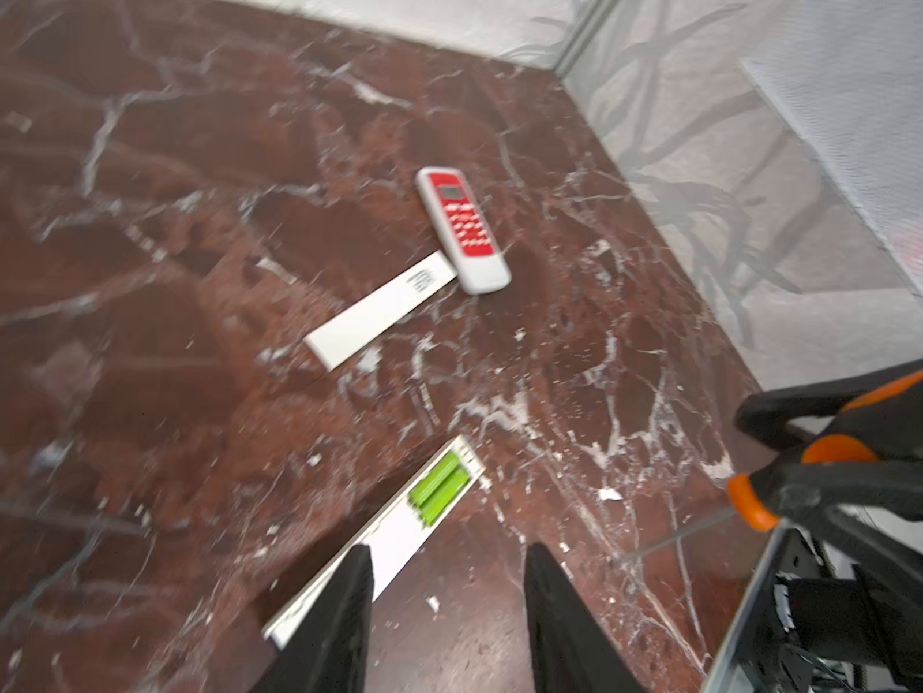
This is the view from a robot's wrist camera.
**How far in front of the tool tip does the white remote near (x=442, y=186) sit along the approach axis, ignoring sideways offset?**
approximately 355 millimeters

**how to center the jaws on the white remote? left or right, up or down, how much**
left 2 millimeters and up 46 millimeters

